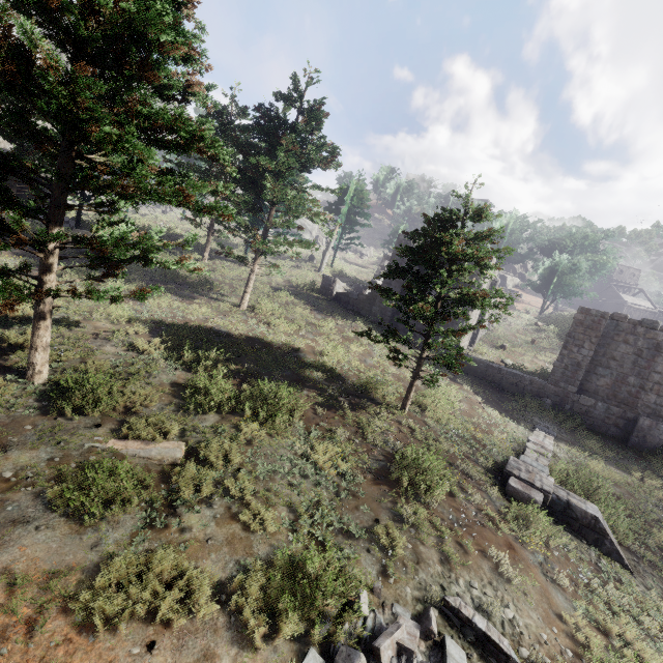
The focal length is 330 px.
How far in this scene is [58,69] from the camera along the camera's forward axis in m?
4.57

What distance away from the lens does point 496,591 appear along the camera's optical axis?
6445mm

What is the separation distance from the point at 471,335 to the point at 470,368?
16.8 ft

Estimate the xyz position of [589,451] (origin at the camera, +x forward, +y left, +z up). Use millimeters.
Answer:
(14172, -11050, -5115)

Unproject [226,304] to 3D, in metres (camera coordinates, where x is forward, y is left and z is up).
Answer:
(17.31, 5.49, 1.43)

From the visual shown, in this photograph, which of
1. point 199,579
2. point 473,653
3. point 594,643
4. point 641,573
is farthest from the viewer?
point 641,573

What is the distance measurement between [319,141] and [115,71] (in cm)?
1093

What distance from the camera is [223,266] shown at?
77.4 feet

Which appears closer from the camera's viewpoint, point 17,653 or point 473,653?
point 17,653

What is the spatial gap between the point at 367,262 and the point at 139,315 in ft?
144

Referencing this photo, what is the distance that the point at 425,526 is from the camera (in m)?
7.34

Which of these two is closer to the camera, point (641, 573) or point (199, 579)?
point (199, 579)

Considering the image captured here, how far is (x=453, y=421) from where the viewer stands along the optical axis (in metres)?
12.6

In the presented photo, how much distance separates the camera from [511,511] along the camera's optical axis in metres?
8.36

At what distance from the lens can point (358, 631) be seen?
5.08 m

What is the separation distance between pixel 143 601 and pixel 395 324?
19.3m

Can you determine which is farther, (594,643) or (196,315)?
(196,315)

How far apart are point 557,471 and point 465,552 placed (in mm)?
6627

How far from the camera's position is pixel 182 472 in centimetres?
652

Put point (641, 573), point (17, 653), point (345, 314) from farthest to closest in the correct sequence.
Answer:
point (345, 314)
point (641, 573)
point (17, 653)

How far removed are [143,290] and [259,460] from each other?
4896 mm

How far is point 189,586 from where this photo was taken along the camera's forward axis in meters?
4.81

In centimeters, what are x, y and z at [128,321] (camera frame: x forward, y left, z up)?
(1266, 773, 38)
